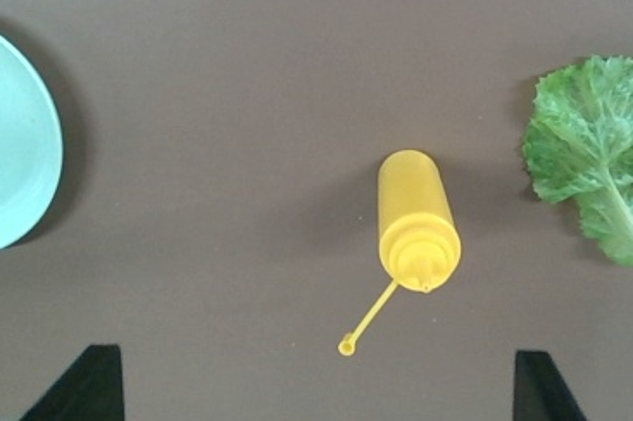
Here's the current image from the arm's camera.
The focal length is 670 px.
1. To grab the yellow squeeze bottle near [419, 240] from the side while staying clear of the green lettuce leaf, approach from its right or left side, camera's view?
left
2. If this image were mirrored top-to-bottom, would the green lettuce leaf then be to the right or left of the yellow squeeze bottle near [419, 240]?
right
